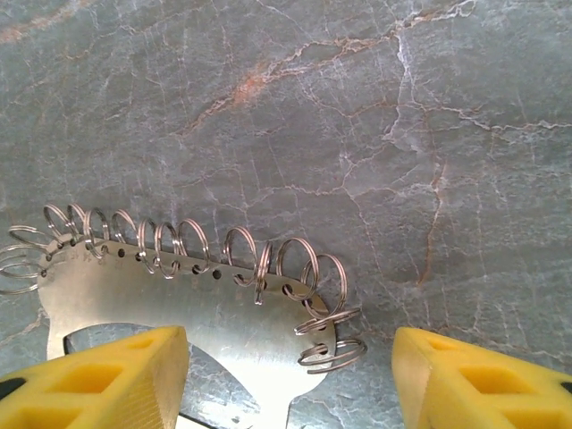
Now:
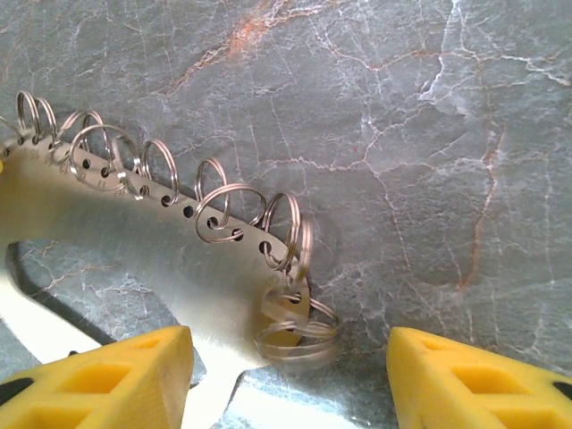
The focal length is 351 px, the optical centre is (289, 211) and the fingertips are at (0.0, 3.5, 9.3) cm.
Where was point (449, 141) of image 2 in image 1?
[406, 171]
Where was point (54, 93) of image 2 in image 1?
[87, 141]
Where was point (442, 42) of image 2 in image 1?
[398, 96]
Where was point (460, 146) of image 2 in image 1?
[414, 174]
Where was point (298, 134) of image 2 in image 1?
[291, 166]
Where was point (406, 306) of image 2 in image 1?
[378, 300]
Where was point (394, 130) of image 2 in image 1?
[365, 162]
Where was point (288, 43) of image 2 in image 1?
[281, 95]
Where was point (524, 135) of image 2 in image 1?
[460, 166]
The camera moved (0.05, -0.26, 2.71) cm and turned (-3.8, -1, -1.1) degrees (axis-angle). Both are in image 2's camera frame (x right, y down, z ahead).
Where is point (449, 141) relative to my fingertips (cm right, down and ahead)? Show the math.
Match in image 1: (406, 171)
Lens distortion: small
Without the rotation = (406, 171) rotated by (3.8, 1, 1.1) degrees = (415, 149)
Disparity in x = 415 - 449 = -34 px
Pixels from centre = 415 - 289 = 126 px
Depth = (focal length * move right - pixels from centre * move ahead) / disparity = (351 * 0.05 - 126 * 2.71) / (-34) = (17.55 - 341.46) / (-34) = -323.91 / (-34) = 9.5 cm
Right of the camera = (x - centre x) * depth / focal length = (449 - 289) * 9.5 / 351 = 4.3 cm
Down from the camera = (y - centre y) * depth / focal length = (141 - 211) * 9.5 / 351 = -1.9 cm
From the fingertips = (right, down, depth) - fingertips = (4.3, -1.9, 9.5) - (0.0, 3.5, 9.3) = (4.3, -5.4, 0.2) cm
Between the fingers? no
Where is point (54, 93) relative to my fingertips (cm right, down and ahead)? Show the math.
Match in image 1: (87, 141)
Lens distortion: small
Without the rotation = (87, 141) rotated by (3.8, 1, 1.1) degrees = (94, 113)
Disparity in x = 94 - 54 = 40 px
Pixels from centre = 94 - 289 = -195 px
Depth = (focal length * move right - pixels from centre * move ahead) / disparity = (351 * 0.05 - (-195) * 2.71) / 40 = (17.55 - (-528.45)) / 40 = 546 / 40 = 13.7 cm
Right of the camera ~ -9.3 cm
Down from the camera ~ -4.7 cm
From the fingertips = (right, down, depth) - fingertips = (-9.3, -4.7, 13.7) - (0.0, 3.5, 9.3) = (-9.3, -8.2, 4.4) cm
Between the fingers? no
